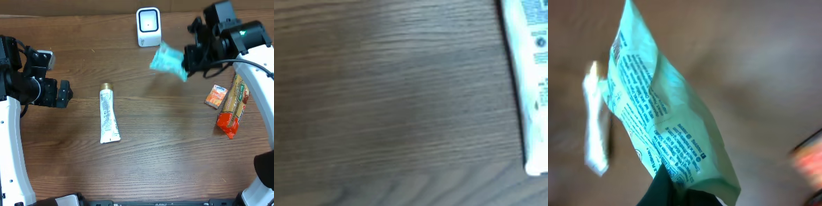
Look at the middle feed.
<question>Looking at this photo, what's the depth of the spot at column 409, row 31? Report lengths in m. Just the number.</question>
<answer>0.338</answer>
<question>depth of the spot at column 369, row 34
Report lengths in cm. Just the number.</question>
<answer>33.7</answer>
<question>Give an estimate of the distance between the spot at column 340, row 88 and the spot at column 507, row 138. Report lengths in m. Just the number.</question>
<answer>0.134</answer>
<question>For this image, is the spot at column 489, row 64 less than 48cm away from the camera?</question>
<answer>yes</answer>
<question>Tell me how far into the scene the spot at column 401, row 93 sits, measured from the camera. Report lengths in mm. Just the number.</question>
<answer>346</answer>
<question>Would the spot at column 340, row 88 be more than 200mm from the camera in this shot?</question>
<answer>yes</answer>
